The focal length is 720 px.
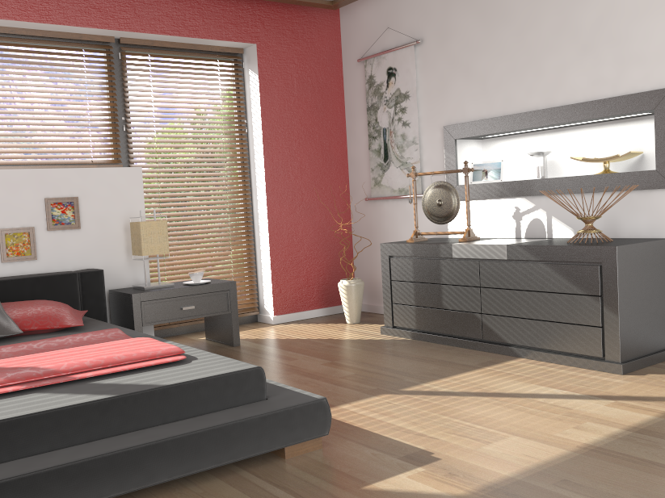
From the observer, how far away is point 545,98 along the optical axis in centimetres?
428

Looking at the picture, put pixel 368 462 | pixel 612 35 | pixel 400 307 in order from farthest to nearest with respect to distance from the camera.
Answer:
pixel 400 307 → pixel 612 35 → pixel 368 462

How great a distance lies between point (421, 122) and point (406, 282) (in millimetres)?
1261

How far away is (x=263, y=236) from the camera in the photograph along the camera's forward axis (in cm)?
545

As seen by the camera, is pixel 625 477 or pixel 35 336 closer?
pixel 625 477

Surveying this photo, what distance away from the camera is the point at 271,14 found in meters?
5.38

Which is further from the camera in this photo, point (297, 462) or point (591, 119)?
point (591, 119)

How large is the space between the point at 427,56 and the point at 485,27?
0.54 m

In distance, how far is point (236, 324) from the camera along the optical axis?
182 inches

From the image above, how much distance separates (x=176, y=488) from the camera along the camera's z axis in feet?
7.49

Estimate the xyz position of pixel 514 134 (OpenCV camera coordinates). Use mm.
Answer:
(1197, -756, 4746)

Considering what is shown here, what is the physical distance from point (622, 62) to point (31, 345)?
329 centimetres

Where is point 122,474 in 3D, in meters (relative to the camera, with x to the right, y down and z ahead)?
(-0.62, 0.67, 2.12)

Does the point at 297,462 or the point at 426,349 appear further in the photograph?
the point at 426,349

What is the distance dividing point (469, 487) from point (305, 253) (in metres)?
3.56

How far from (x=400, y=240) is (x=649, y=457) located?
3.20 m

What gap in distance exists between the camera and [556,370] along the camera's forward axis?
355 centimetres

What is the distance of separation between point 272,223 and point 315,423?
302cm

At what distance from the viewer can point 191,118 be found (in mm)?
5187

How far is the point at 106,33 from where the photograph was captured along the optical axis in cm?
473

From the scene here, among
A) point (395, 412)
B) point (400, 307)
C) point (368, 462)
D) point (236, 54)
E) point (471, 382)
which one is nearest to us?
point (368, 462)

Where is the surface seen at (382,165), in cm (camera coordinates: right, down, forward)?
(38, -63, 548)

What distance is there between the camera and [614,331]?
3.42 m
